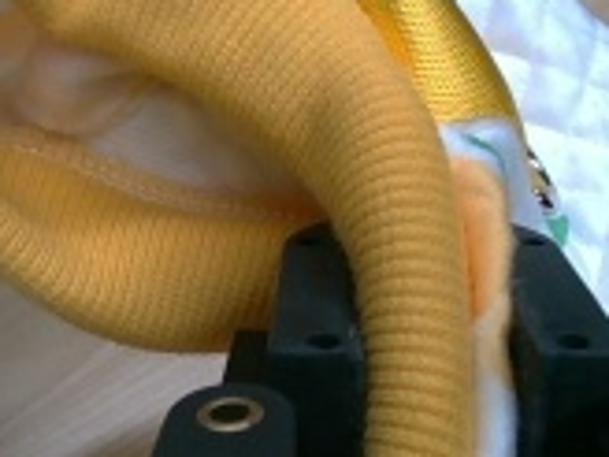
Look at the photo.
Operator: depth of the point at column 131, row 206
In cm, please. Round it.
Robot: 11
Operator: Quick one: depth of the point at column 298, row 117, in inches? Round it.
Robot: 4
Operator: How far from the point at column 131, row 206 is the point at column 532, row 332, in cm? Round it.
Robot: 6
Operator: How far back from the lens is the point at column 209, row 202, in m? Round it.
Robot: 0.11
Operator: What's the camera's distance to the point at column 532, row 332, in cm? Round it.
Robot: 8
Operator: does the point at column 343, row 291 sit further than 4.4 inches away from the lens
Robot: No
